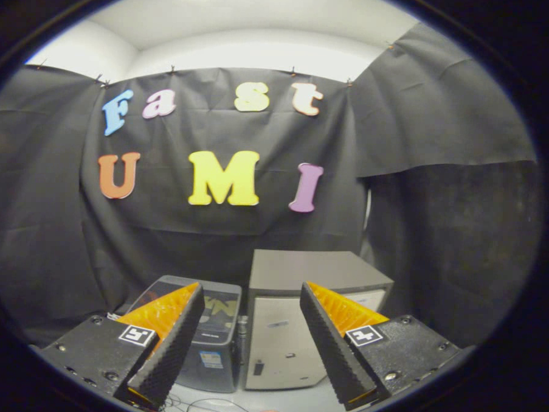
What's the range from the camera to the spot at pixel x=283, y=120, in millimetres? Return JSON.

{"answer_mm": 812}

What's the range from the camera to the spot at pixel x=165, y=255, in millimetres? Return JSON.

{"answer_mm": 780}

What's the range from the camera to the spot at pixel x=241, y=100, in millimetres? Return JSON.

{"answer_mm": 773}

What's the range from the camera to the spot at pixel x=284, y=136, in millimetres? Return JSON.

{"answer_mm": 811}

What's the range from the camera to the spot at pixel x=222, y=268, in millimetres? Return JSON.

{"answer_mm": 833}

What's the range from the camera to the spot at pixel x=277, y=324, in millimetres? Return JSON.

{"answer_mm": 386}

